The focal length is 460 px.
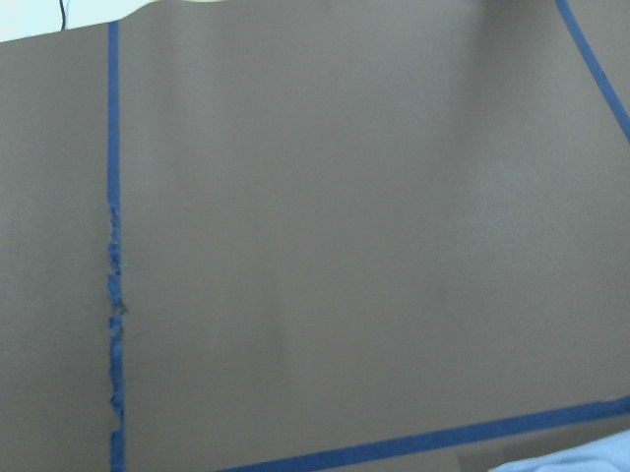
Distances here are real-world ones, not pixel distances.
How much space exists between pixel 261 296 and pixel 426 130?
182 millimetres

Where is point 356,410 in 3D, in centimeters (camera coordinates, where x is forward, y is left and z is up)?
(28.4, -2.6, -10.7)

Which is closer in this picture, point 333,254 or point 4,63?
point 333,254

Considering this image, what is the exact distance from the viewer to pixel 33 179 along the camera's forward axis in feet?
1.209

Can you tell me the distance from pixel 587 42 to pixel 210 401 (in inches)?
16.08

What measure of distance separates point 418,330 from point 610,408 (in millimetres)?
120

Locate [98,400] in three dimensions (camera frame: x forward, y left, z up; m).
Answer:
(0.299, 0.141, -0.106)

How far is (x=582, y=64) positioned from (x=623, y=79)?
3.3 centimetres

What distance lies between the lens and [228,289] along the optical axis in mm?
321

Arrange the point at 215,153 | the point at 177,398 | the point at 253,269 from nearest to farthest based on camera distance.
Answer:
the point at 177,398, the point at 253,269, the point at 215,153

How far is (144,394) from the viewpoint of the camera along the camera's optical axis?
0.977 ft

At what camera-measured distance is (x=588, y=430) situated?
268 mm

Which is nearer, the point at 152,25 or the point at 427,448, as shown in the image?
the point at 427,448

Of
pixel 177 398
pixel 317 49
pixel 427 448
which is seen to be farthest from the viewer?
pixel 317 49

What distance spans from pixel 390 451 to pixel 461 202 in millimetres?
177

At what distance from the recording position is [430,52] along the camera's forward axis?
39.0cm

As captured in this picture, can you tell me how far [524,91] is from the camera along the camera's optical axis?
36.7cm

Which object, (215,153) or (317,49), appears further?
(317,49)

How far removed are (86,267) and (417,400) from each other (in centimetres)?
25.0

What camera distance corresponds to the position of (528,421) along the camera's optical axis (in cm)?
27.3

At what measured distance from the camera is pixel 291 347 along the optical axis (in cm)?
30.2

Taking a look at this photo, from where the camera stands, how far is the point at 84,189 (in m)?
0.361

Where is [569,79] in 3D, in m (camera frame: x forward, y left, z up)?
(0.369, -0.205, 0.129)
